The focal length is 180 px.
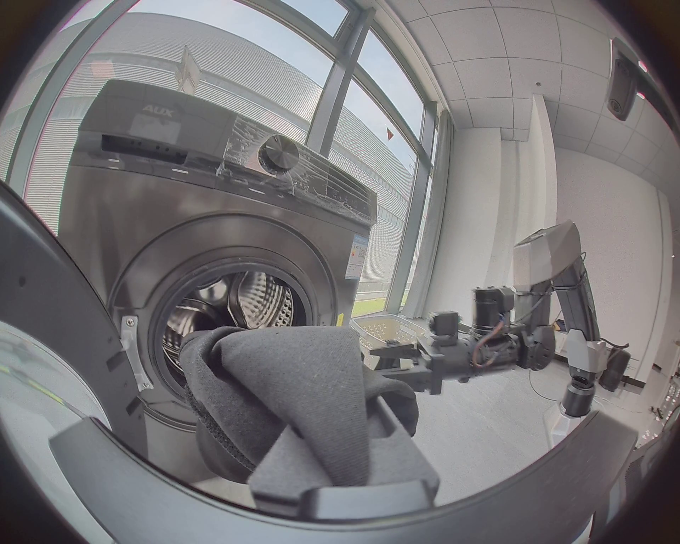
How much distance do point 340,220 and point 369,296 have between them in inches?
60.65

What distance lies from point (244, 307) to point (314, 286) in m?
0.339

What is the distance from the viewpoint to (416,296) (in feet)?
6.900

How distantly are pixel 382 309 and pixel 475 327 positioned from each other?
1.965 metres

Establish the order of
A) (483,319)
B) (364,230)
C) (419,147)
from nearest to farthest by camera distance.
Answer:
1. (483,319)
2. (364,230)
3. (419,147)

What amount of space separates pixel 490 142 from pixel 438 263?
6.162 feet

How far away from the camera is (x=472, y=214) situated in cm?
194.9

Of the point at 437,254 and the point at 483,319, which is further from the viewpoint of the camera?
the point at 437,254

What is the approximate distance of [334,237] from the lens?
0.388m

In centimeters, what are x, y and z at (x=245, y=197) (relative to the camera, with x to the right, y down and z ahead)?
(-13.6, -10.7, 23.8)

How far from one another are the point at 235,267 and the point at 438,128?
9.500ft

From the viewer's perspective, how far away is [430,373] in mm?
179

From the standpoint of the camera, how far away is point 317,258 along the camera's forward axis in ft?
1.223

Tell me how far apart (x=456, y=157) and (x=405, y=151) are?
38.89 inches

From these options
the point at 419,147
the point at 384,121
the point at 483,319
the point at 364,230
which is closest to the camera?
the point at 483,319

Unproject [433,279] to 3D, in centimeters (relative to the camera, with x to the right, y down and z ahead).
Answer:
(121.0, 11.0, 222.2)

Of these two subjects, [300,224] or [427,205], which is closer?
[300,224]

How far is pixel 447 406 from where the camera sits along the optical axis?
0.757m

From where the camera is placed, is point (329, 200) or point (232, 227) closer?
point (232, 227)

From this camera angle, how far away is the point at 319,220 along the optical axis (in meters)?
0.346

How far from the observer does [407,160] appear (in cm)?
178.9

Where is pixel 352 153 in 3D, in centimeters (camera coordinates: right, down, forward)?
(9.3, -85.7, 119.4)

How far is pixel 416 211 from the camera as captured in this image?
6.513 feet
